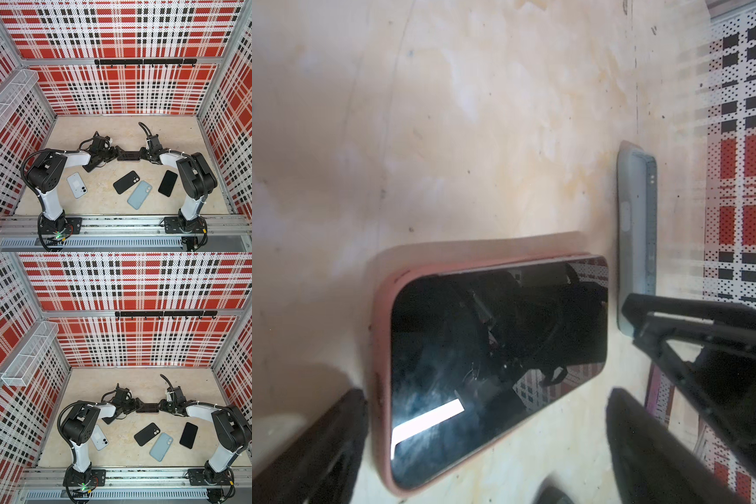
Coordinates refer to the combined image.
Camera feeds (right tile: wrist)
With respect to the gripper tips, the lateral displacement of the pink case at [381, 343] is 3 centimetres to the left.
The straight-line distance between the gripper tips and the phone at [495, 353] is 3 centimetres.
